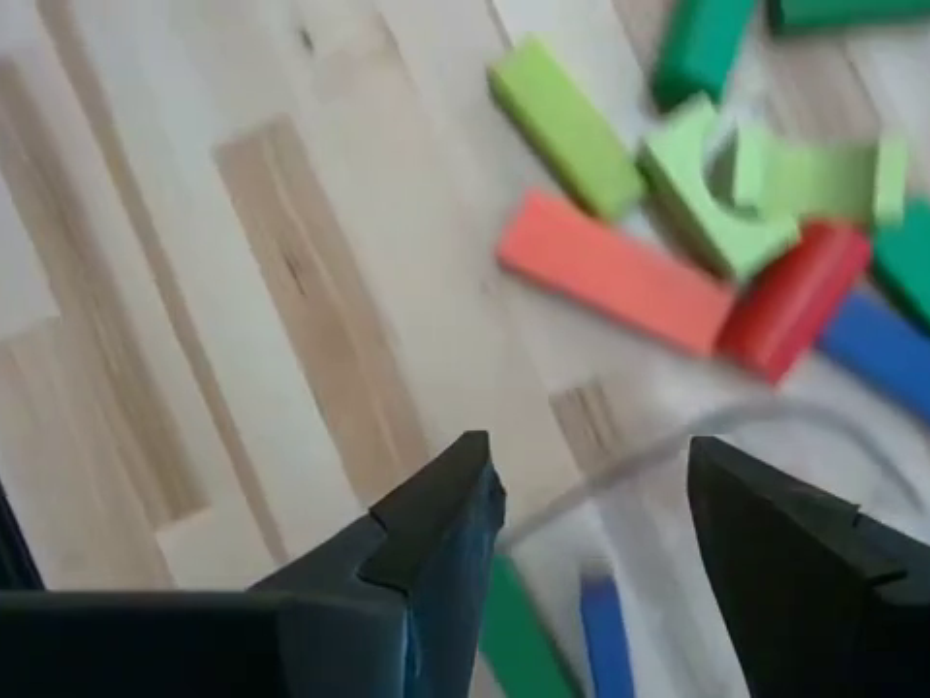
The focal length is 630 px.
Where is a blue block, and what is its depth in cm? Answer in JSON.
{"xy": [870, 342], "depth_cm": 23.5}
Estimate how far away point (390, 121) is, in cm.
25.8
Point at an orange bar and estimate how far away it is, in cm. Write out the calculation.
Pixel: (560, 251)
Opposite edges: (514, 223), (719, 326)
Size in pixels = sqrt((719 - 514)**2 + (326 - 223)**2) = 229 px
Physical size ~ 8.7 cm
Depth = focal length * physical size / size in pixels = 630 * 8.7 / 229 = 23.9 cm
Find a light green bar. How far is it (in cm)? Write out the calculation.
Pixel: (570, 134)
Opposite edges: (507, 56), (628, 208)
Size in pixels = sqrt((628 - 507)**2 + (208 - 56)**2) = 194 px
Physical size ~ 7.5 cm
Depth = focal length * physical size / size in pixels = 630 * 7.5 / 194 = 24.4 cm
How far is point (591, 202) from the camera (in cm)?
24.0
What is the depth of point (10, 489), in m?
0.267
